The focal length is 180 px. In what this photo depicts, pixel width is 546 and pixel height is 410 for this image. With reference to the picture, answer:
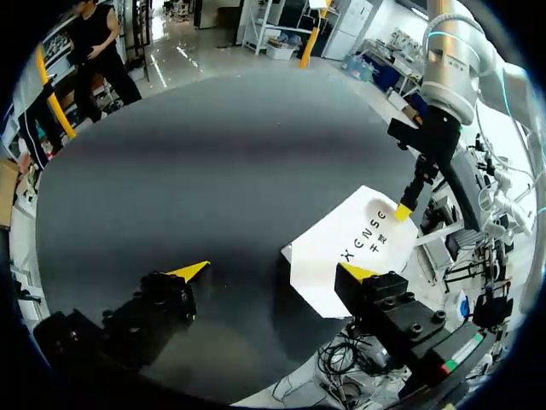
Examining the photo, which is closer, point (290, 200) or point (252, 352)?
point (252, 352)

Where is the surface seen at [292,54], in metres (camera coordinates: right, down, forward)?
(0.324, -2.668, 2.482)

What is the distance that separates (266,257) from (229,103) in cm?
35.8

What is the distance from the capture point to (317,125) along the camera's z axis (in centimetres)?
42.0

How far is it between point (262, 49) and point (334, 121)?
9.641 ft

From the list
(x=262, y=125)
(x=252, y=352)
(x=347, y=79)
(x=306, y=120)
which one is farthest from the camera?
(x=347, y=79)

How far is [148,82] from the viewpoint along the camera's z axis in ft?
4.853

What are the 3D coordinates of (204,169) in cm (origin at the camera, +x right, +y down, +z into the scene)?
(-12.2, -5.4, 29.5)

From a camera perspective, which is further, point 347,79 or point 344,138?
point 347,79

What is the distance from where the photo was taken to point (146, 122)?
31.0 cm

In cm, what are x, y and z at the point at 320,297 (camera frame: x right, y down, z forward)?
(6.0, 12.7, 20.6)

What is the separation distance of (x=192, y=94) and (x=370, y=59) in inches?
181.70

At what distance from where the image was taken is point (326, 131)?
16.42 inches

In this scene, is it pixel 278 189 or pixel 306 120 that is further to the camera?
pixel 306 120

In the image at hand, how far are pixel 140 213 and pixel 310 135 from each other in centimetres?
38.2

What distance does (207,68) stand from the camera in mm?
1790

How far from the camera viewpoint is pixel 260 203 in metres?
0.292

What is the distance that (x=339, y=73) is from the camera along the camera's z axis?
266.2 cm

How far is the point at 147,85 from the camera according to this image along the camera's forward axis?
144.6 cm

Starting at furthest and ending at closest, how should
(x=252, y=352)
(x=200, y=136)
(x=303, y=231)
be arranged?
(x=200, y=136) > (x=303, y=231) > (x=252, y=352)

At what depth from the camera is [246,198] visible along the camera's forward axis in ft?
0.953

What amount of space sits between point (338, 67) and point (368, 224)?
4046mm

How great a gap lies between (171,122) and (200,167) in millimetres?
152
